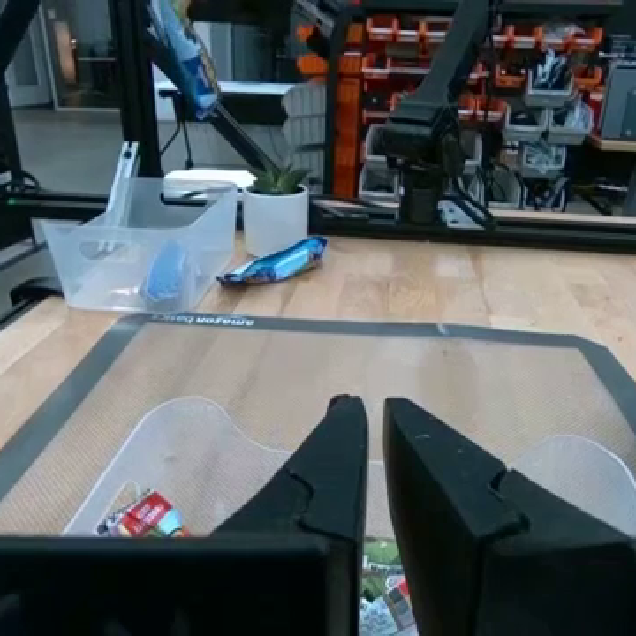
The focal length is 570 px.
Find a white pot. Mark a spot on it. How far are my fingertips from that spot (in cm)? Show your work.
Where the fingertips would meet: at (376, 417), depth ≈ 10.9 cm
White pot: at (274, 212), depth ≈ 64.2 cm
Forward = object depth - fingertip depth = 64.2 - 10.9 = 53.3 cm
Right of the fingertips ≈ -6.2 cm
Down from the fingertips ≈ -13.9 cm
Straight-line distance = √(forward² + right² + down²) = √(53.3² + (-6.2)² + (-13.9)²) = 55.4 cm
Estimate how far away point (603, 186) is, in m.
2.758
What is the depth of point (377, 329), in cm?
51.8
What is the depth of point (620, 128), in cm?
210.6
